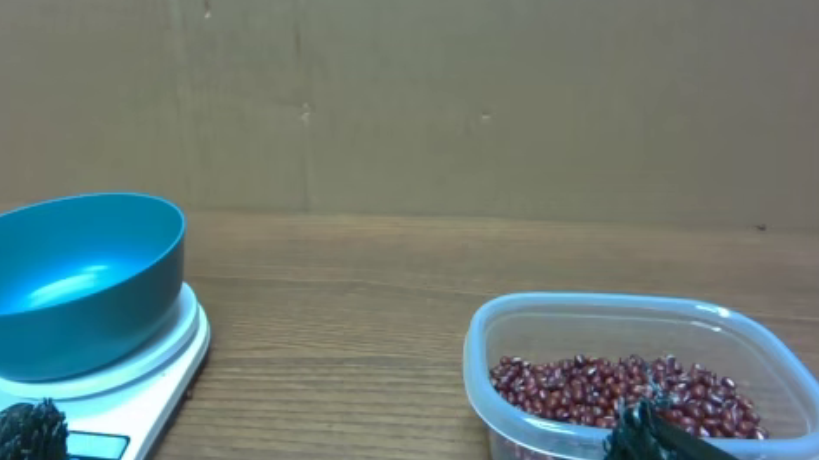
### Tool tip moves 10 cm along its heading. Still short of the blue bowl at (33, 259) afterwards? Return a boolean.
True

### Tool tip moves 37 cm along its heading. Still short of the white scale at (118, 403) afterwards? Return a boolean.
False

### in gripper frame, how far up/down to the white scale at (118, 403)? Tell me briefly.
The gripper should go 16.8 cm down.

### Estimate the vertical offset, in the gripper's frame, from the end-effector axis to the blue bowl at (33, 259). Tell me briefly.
It's 12.8 cm down in the gripper's frame.

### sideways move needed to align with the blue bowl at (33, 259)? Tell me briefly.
Approximately 23.4 cm to the left.

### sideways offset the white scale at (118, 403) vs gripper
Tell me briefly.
Estimate: 13.5 cm to the left.

